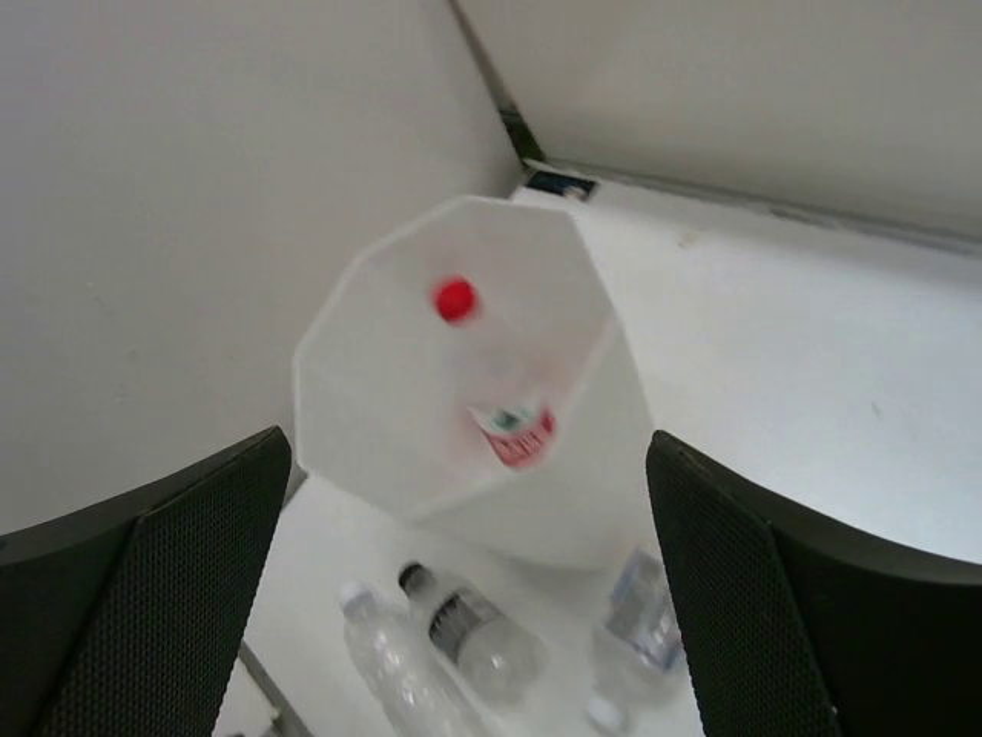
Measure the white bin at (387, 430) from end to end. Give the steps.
Real size ≈ 22.1 cm
Edge pixels: (295, 383), (639, 383)
Size in pixels = 639 − 295 = 344 px
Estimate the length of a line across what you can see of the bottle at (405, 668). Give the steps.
Real size ≈ 6.5 cm
Edge pixels: (372, 692), (430, 651)
Size in pixels = √((430 − 372)² + (692 − 651)²) = 71 px
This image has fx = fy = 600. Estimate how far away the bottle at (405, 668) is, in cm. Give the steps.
Depth = focal length × real size / size in pixels = 600 × 6.5 / 71 = 54.9 cm
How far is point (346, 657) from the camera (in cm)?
60.7
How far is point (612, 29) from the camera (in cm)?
57.5
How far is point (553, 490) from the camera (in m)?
0.331
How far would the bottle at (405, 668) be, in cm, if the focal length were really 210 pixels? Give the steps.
Depth = focal length × real size / size in pixels = 210 × 6.5 / 71 = 19.2 cm
